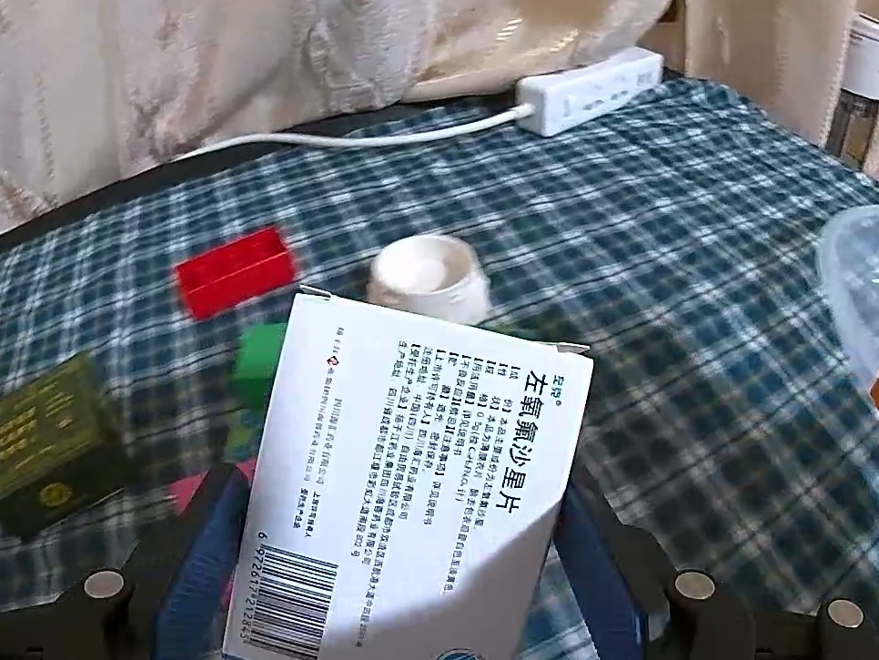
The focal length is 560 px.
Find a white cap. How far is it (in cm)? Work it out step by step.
Location: (428, 272)
Edges: (375, 261), (487, 288)
Size in the image = √((487 - 375)² + (288 - 261)²) = 115 px
True size ≈ 5.7 cm
Depth = focal length · true size / size in the image = 560 · 5.7 / 115 = 27.8 cm
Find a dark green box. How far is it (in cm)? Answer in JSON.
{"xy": [54, 445], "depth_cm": 19.6}
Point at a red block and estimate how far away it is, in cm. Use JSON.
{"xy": [256, 264], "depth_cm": 29.4}
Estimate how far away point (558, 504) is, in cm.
10.2
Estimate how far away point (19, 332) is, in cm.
30.7
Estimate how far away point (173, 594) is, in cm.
7.1
